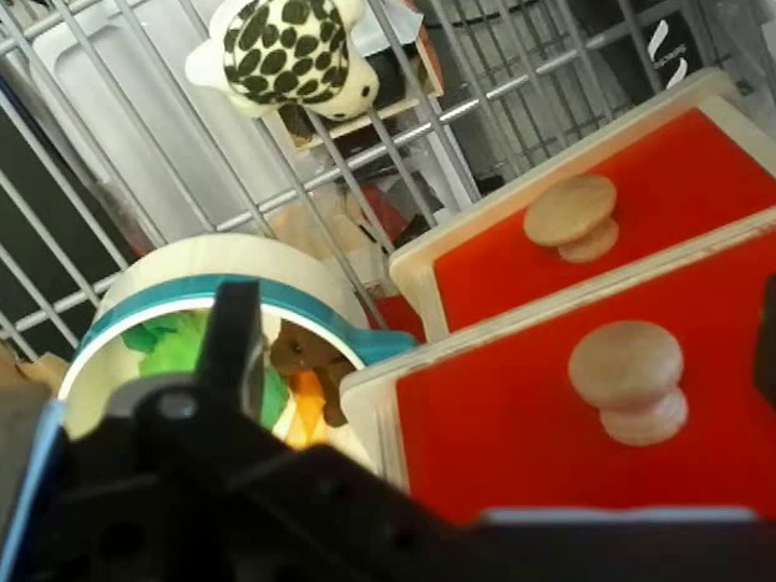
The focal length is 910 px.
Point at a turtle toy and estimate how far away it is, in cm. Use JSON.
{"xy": [275, 57], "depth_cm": 30.9}
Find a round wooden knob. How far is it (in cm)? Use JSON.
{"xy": [568, 223], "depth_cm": 29.5}
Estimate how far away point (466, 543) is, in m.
0.083
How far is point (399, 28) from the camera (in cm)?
67.8
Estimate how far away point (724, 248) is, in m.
0.237
